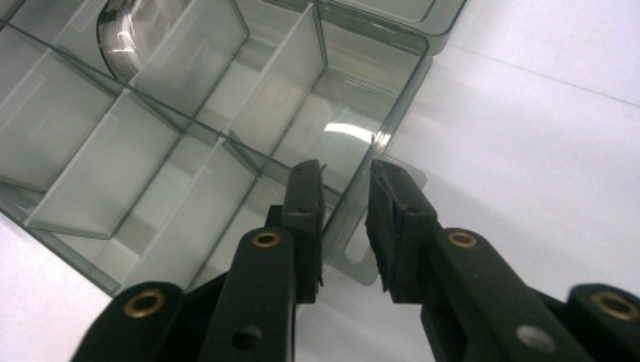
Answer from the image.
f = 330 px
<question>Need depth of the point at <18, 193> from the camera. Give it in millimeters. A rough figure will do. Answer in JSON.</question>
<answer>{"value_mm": 145}</answer>
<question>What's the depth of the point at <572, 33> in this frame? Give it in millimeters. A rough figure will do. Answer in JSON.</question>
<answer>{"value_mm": 151}</answer>
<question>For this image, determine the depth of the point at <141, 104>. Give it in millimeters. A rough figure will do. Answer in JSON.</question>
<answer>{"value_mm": 134}</answer>
